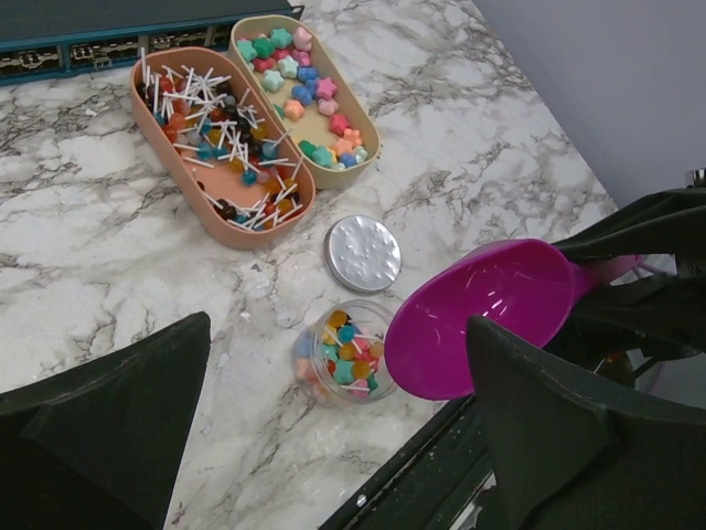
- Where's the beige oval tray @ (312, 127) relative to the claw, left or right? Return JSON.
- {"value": "left"}
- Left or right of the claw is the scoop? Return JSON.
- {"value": "right"}
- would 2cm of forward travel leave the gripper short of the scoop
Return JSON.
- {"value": true}
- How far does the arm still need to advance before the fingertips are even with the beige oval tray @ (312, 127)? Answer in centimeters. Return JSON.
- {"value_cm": 34.0}
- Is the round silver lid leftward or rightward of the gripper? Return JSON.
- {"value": "right"}
